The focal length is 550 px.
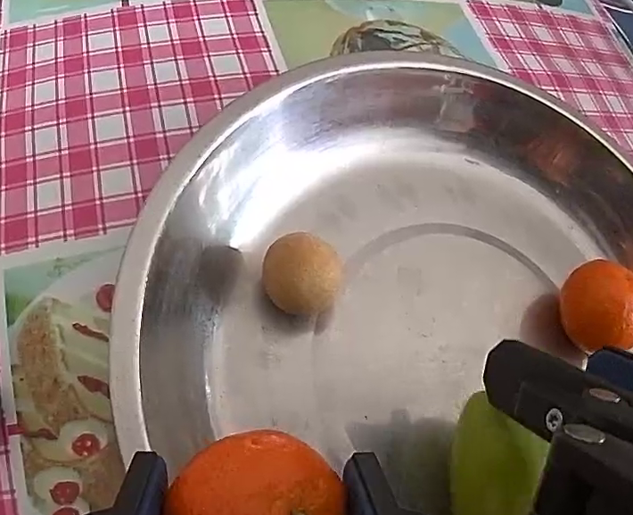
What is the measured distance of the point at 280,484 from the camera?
9.9 cm

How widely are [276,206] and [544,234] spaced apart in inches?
4.49

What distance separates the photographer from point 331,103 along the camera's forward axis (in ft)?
0.644

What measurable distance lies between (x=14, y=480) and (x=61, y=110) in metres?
0.144

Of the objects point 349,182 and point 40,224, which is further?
point 349,182

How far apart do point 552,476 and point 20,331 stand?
0.160m

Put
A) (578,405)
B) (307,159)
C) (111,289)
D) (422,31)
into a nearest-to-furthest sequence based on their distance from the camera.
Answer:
(578,405)
(111,289)
(307,159)
(422,31)

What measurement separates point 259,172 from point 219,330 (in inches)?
2.19

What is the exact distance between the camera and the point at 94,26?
0.739ft

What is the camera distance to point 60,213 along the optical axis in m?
0.182

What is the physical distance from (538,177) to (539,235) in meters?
0.027

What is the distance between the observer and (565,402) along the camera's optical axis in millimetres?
105

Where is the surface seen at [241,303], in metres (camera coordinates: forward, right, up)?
(0.178, -0.025, -0.015)

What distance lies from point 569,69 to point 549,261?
14.1cm

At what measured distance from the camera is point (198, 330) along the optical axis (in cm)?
16.5

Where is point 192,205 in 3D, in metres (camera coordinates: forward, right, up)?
(0.162, -0.037, 0.016)

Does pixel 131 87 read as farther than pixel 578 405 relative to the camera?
Yes

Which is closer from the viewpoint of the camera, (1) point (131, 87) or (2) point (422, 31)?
(1) point (131, 87)

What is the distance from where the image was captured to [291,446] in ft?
0.352

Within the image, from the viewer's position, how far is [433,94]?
211 mm

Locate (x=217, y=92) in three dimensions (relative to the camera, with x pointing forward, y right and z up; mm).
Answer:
(219, -40, 70)

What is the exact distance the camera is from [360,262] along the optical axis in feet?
0.642

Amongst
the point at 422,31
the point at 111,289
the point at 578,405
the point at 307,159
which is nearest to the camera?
the point at 578,405
